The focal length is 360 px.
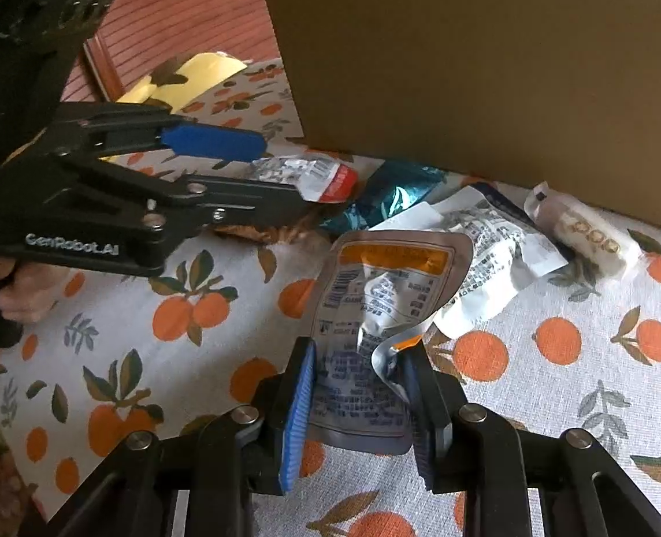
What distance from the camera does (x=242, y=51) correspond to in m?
0.832

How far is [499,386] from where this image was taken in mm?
111

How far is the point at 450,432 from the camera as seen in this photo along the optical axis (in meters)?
0.072

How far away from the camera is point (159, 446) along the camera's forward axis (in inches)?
2.81

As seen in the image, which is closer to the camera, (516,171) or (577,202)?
(577,202)

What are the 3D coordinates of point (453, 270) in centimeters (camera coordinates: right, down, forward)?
(3.9, 0.1, 10.8)

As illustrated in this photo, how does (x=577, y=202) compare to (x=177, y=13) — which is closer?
(x=577, y=202)

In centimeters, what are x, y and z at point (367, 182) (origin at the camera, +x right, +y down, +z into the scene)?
(1.9, -4.5, 18.2)

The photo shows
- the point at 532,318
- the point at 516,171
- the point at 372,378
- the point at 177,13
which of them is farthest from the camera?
the point at 177,13

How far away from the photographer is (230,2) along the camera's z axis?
0.723 meters

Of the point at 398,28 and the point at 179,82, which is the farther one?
the point at 179,82

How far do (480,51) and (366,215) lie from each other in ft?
0.299

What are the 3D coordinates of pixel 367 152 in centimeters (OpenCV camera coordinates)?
(2.2, -7.1, 20.9)

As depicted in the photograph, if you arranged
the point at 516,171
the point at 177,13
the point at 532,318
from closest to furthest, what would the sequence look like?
the point at 532,318 → the point at 516,171 → the point at 177,13

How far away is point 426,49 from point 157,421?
201mm

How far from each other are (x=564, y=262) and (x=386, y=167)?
10.6 cm

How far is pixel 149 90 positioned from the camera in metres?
0.534

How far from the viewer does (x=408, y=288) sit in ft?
0.377

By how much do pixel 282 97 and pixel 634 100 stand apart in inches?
11.34

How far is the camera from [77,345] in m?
0.162

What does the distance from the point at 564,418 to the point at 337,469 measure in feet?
0.264

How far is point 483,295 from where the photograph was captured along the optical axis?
12.2 cm

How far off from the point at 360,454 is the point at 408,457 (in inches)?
0.64
